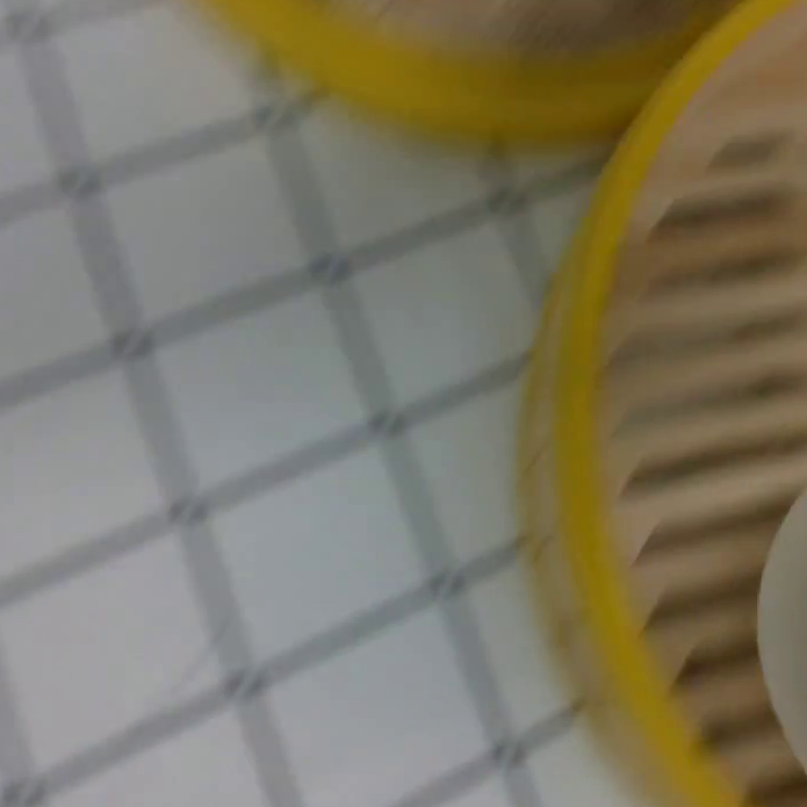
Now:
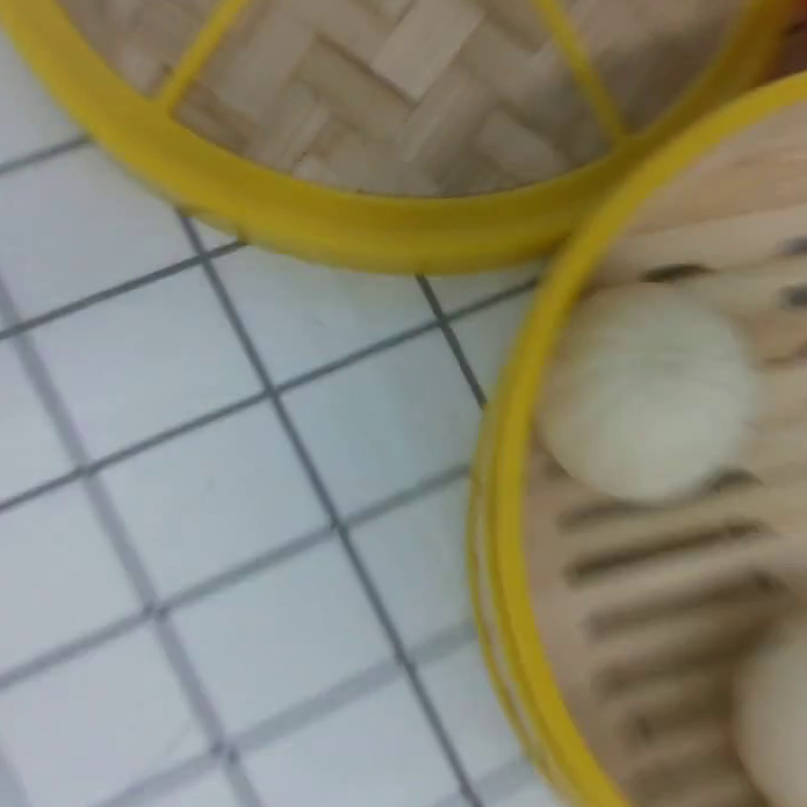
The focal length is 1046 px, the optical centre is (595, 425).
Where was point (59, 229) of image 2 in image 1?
[130, 75]
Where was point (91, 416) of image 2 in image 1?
[149, 283]
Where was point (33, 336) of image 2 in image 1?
[97, 188]
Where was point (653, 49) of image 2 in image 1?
out of view
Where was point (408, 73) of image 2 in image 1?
out of view
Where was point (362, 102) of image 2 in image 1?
out of view
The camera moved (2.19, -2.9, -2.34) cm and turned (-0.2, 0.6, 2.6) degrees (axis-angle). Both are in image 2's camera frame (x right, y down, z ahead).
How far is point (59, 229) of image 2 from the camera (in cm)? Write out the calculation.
Same point in image 1: (130, 75)
Lens distortion: small
Corrected for the turn = (130, 75) rotated by (0.2, -0.6, -2.6) degrees = (101, 91)
Disparity in y = 91 - 229 = -138 px
Pixels from centre = 91 - 425 = -334 px
Depth = (focal length * move down - pixels from centre * move ahead) / disparity = (1046 * (-2.9) - (-334) * (-2.34)) / (-138) = (-3033.4 - 781.56) / (-138) = -3814.96 / (-138) = 27.6 cm
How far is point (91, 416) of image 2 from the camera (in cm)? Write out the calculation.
Same point in image 1: (149, 283)
Lens distortion: small
Corrected for the turn = (149, 283) rotated by (0.2, -0.6, -2.6) degrees = (130, 299)
Disparity in y = 299 - 416 = -117 px
Pixels from centre = 299 - 425 = -126 px
Depth = (focal length * move down - pixels from centre * move ahead) / disparity = (1046 * (-2.9) - (-126) * (-2.34)) / (-117) = (-3033.4 - 294.84) / (-117) = -3328.24 / (-117) = 28.4 cm
